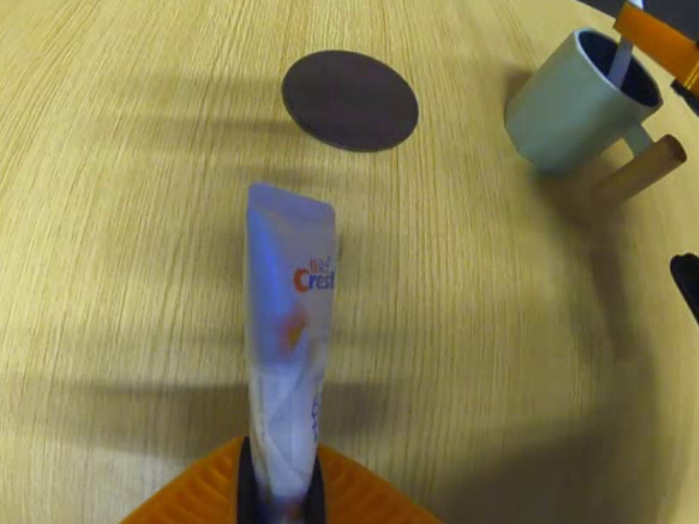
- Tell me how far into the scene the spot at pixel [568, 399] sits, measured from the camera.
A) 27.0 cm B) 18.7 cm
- A) 27.0 cm
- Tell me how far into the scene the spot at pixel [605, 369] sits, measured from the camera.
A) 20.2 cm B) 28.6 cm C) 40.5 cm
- B) 28.6 cm
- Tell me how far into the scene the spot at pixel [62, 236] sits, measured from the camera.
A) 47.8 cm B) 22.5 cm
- B) 22.5 cm
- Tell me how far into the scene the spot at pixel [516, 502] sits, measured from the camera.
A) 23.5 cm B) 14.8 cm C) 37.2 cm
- A) 23.5 cm
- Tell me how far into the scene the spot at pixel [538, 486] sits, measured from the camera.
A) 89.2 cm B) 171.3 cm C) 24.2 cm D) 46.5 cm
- C) 24.2 cm
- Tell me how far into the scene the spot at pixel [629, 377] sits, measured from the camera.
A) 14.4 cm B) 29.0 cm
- B) 29.0 cm
